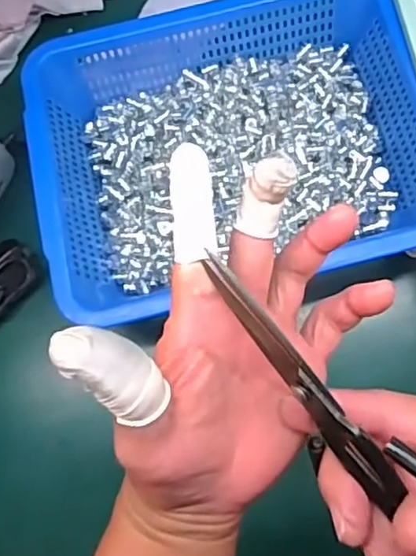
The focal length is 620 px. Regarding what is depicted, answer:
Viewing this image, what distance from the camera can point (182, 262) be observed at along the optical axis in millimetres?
287

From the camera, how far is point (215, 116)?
60.1 cm

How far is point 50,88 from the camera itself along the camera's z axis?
56.4 cm

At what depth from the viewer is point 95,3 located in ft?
2.189

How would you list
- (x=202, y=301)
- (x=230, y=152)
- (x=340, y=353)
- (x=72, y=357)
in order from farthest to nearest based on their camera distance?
(x=340, y=353)
(x=230, y=152)
(x=202, y=301)
(x=72, y=357)

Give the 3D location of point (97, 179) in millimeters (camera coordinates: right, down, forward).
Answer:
(-109, -98, 608)

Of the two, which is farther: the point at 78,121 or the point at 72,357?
the point at 78,121

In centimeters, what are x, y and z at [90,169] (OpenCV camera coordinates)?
(-11.6, -10.7, 60.3)

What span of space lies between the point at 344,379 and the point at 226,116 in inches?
11.59

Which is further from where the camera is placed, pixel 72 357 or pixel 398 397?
pixel 398 397

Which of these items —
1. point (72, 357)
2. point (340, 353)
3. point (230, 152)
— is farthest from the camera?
point (340, 353)

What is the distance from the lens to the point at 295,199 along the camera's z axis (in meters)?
0.570

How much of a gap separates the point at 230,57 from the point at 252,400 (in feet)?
1.344

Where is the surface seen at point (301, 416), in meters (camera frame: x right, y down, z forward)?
(0.044, 0.063, 0.302)

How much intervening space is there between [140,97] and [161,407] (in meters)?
0.433

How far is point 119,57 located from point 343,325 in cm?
39.7

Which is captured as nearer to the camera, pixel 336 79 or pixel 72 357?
pixel 72 357

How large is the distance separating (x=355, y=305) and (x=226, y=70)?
0.370 m

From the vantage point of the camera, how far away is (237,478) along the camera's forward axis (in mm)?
306

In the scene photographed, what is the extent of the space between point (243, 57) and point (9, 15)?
24.7 centimetres

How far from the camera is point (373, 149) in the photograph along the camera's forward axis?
1.937 ft

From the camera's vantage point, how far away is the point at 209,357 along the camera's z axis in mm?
289

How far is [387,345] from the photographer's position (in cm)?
65.7
